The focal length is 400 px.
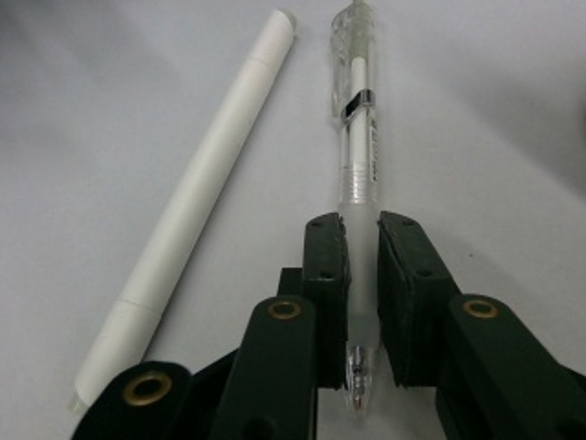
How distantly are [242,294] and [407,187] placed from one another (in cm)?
5.9

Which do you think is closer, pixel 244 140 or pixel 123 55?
pixel 244 140

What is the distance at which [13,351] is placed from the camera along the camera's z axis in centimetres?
12.1

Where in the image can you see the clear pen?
(356, 138)

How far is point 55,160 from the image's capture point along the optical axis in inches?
6.00

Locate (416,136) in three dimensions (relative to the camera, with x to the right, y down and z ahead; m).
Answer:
(0.041, -0.028, 0.129)

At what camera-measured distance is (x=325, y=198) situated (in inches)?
4.85

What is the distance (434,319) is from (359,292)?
0.067ft

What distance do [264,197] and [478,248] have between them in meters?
0.067

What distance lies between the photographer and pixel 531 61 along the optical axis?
135 millimetres

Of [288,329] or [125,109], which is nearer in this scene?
[288,329]

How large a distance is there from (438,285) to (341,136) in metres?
0.071

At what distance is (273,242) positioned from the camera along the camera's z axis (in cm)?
12.1

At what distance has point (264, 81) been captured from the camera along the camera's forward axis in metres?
0.141

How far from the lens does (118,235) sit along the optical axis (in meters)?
0.133

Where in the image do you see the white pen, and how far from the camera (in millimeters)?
[204, 184], 123 millimeters

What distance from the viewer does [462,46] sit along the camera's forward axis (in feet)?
0.469

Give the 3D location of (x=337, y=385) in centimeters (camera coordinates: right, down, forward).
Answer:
(0.9, 3.1, 7.5)

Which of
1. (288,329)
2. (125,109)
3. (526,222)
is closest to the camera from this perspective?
(288,329)
